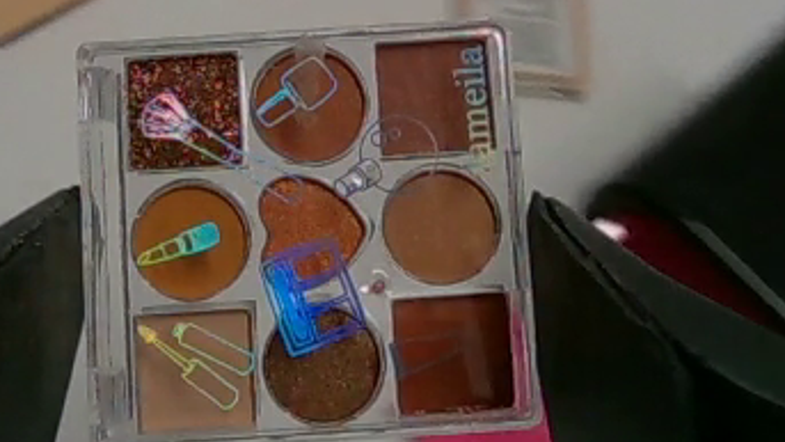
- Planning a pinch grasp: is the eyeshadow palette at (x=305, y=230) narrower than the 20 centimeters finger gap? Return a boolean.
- true
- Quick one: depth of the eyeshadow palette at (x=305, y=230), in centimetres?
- 13.4 centimeters
